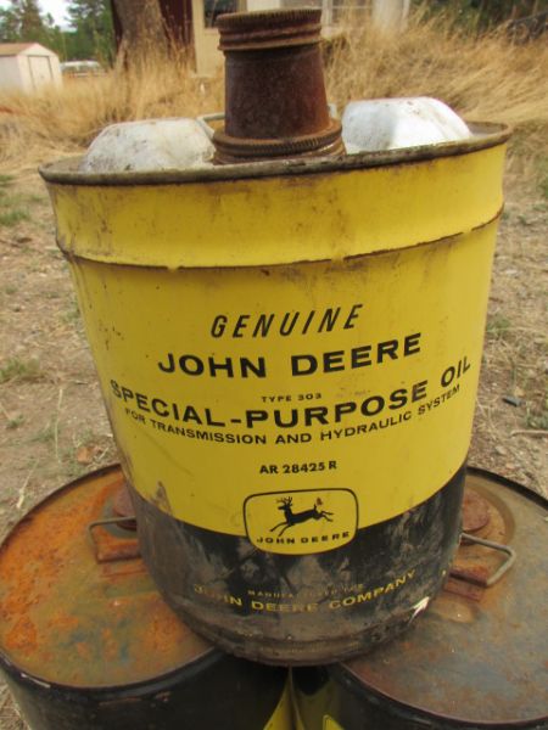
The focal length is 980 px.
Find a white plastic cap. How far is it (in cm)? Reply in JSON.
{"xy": [149, 147], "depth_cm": 63.8}
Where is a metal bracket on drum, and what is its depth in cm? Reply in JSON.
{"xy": [497, 572], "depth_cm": 78.9}
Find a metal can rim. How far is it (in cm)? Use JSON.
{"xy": [280, 166], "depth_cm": 54.4}
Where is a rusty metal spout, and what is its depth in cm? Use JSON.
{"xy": [274, 88], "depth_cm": 61.1}
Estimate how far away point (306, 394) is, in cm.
60.7
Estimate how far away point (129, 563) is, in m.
0.833
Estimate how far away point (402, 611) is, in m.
0.712
